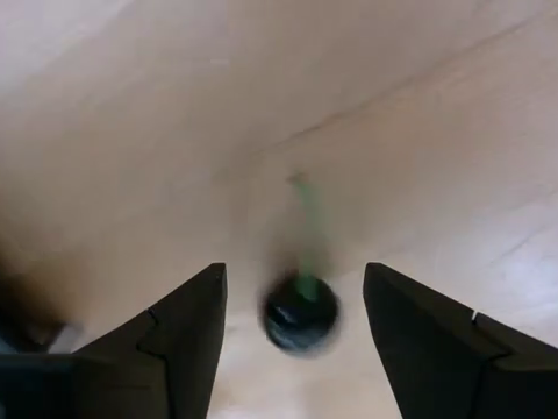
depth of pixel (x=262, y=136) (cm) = 10
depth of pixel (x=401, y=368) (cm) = 8
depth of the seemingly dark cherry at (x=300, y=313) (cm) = 12
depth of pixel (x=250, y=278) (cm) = 12
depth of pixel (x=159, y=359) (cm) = 7
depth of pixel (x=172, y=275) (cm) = 12
